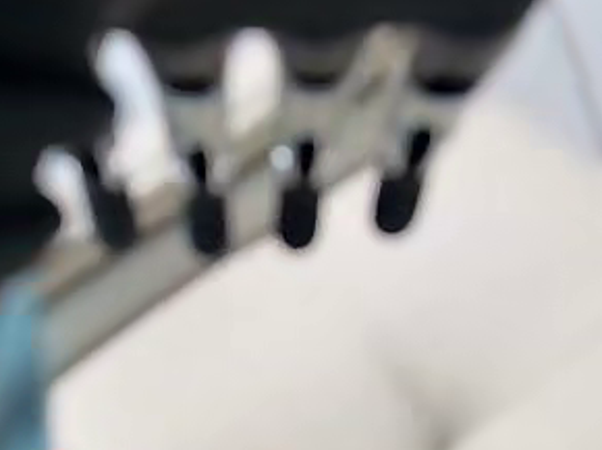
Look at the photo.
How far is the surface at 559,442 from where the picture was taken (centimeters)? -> 44.1 cm.
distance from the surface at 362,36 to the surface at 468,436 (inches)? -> 17.2 in.
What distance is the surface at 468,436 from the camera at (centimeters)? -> 47.2 cm.
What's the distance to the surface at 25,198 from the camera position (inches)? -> 2.4 in.
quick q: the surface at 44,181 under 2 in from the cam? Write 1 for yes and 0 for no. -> 0
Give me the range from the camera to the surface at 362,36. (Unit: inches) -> 3.6 in.
